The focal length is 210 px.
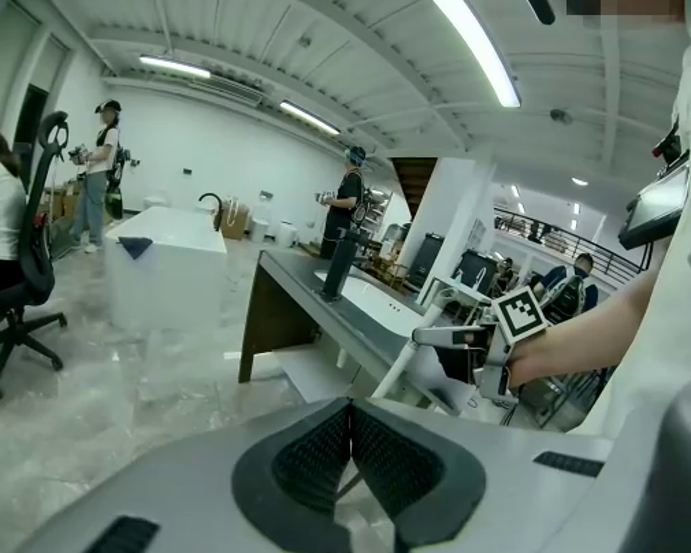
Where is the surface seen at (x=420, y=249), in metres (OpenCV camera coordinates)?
(1.276, -0.468, 3.422)

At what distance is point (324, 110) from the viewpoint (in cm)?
303.8

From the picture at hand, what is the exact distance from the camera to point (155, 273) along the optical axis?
93.8cm

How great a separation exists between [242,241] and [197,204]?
4.066 feet

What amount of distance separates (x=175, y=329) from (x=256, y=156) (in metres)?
4.067

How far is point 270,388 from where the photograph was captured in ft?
3.310

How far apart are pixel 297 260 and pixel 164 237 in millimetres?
941

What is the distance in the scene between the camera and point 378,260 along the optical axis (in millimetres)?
3714

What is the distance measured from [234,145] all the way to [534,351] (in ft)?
16.413

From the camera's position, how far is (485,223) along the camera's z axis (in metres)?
4.309

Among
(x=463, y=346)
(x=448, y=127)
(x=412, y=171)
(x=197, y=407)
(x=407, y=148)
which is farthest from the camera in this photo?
(x=412, y=171)

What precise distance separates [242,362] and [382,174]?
18.630ft

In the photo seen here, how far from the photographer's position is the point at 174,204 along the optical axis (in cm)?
333.5

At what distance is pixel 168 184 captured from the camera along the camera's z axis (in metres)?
3.154

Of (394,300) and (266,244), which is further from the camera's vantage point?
(266,244)

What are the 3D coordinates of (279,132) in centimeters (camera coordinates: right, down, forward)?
(-139.0, -312.6, 393.7)

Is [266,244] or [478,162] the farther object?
[266,244]

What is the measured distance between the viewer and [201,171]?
3.433 m

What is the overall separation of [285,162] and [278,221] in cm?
133.8

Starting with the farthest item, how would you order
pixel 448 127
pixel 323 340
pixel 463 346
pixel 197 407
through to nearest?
1. pixel 448 127
2. pixel 323 340
3. pixel 197 407
4. pixel 463 346

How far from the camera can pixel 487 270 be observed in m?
2.468

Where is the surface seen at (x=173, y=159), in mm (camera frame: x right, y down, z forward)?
(-3228, -2298, 3029)

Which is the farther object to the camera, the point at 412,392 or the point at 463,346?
the point at 412,392
